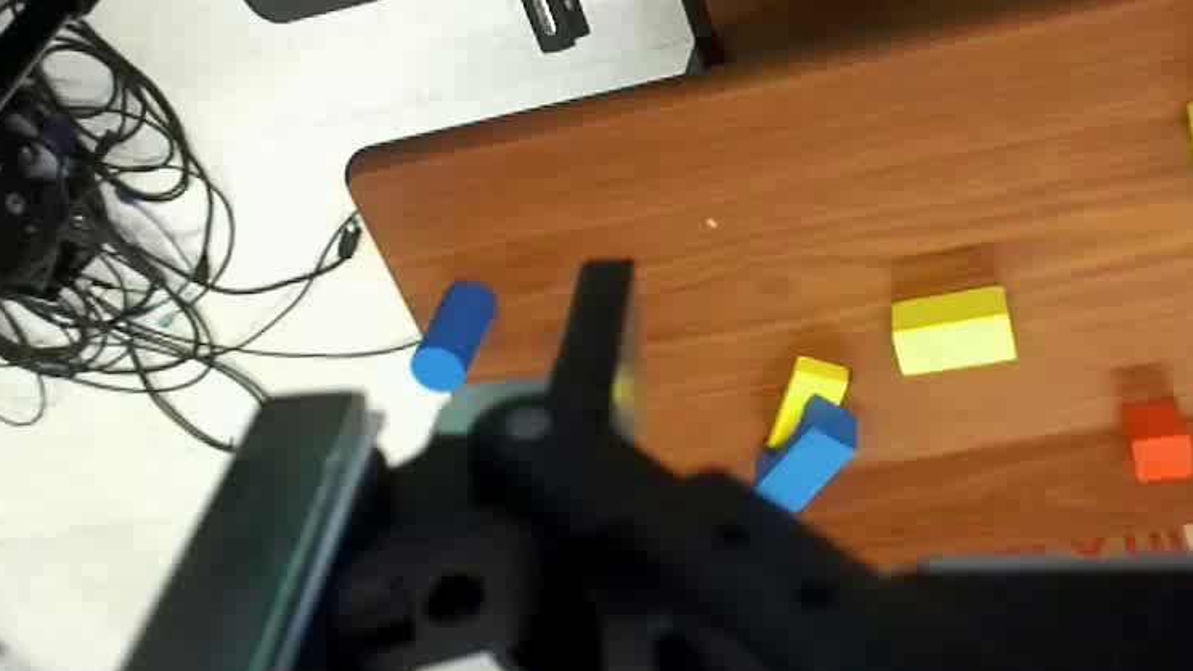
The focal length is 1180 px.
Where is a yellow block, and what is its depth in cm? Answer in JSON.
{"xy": [951, 328], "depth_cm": 61.3}
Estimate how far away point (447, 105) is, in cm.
141.4
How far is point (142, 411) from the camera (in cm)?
166.7
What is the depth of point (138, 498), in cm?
175.8
